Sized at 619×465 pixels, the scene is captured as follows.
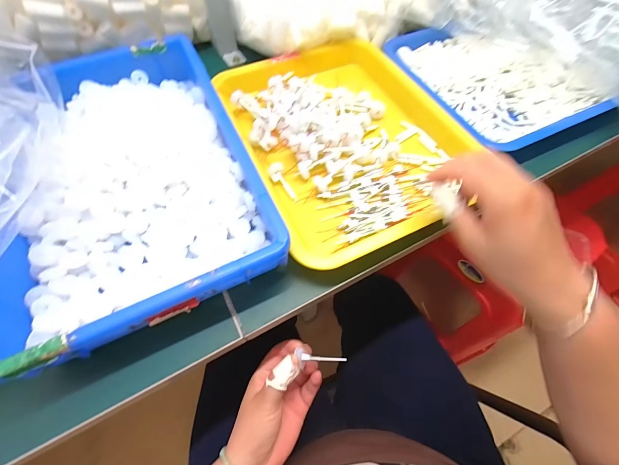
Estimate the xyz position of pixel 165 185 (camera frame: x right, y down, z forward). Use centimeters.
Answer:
(-15.5, -5.0, 31.8)

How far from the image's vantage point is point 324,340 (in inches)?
36.87

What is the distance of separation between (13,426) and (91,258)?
0.15 meters

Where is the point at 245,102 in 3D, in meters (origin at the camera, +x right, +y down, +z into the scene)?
(-0.086, -0.177, 0.402)

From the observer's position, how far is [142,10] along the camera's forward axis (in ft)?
1.33

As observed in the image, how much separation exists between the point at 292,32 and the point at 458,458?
0.64 m

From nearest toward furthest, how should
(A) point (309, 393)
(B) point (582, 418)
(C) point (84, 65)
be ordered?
(B) point (582, 418) → (A) point (309, 393) → (C) point (84, 65)

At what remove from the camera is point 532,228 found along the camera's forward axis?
211mm

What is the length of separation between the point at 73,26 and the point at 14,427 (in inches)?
18.56

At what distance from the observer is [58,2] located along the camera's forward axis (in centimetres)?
37.5

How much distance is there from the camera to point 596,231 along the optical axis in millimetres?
616

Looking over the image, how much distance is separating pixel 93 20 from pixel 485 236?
0.55 m

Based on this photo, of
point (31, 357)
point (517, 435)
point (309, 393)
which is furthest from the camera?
point (517, 435)

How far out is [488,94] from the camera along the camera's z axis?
1.430 feet

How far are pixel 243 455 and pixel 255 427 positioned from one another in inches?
1.06

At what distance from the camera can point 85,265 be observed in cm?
28.6

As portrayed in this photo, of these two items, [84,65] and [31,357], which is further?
[84,65]

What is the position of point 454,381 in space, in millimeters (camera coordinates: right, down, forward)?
(227, 233, 462)

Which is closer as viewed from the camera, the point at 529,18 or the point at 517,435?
the point at 529,18

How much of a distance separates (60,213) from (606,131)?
676mm

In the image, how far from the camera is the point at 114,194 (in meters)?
0.31

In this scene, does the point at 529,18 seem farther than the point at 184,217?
Yes

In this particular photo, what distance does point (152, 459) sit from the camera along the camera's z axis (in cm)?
81.0
